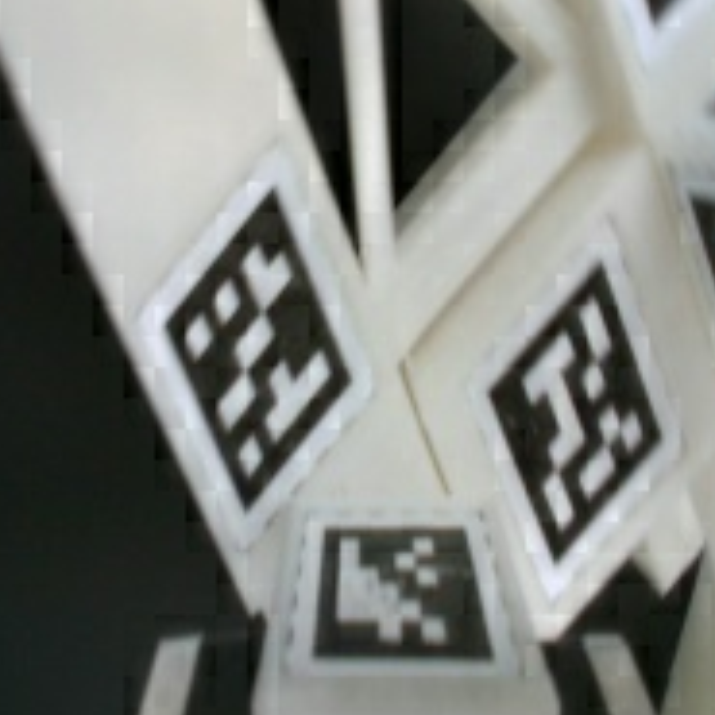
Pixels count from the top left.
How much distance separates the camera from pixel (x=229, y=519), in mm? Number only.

94

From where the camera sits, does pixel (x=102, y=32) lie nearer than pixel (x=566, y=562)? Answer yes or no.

Yes

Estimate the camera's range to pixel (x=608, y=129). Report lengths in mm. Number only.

100

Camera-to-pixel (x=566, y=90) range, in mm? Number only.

99

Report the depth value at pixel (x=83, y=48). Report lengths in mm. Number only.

84

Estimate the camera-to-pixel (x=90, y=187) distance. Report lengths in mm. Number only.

87

